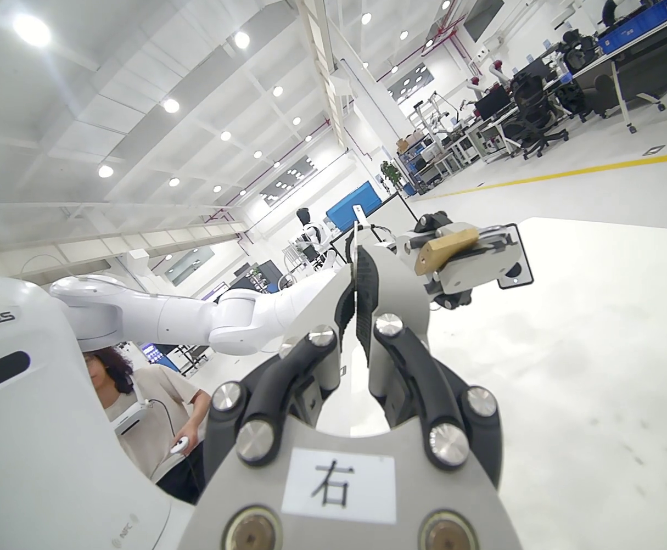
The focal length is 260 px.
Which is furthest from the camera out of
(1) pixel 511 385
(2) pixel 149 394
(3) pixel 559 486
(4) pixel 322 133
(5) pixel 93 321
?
(4) pixel 322 133

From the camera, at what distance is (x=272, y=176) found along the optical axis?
21.956 feet

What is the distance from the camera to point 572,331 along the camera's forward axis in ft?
1.02

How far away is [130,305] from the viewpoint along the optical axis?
18.73 inches

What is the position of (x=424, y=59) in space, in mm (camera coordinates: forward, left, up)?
(5963, -2259, 5300)

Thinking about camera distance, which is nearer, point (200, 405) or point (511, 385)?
point (511, 385)

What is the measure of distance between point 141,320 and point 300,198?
6612 millimetres

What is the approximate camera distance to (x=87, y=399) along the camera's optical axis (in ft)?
1.13

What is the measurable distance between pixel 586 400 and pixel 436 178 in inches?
261.76

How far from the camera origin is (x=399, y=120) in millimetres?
5624

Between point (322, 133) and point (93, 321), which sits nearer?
point (93, 321)

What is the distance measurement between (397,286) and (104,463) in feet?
1.48

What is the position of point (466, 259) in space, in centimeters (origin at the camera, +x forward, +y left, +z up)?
(23.5, -12.4, 1.4)

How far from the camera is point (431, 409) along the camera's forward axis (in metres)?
0.07

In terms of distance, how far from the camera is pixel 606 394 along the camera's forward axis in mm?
233

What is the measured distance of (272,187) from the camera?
679.1cm

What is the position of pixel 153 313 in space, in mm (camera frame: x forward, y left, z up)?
(486, 330, -71)

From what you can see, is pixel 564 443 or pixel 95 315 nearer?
pixel 564 443

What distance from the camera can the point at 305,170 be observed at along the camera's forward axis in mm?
6697

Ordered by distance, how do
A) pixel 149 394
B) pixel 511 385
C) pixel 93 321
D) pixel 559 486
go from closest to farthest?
pixel 559 486 < pixel 511 385 < pixel 93 321 < pixel 149 394

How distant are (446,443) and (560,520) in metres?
0.26

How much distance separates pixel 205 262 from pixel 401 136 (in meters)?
5.59

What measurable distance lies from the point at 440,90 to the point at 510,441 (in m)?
7.73
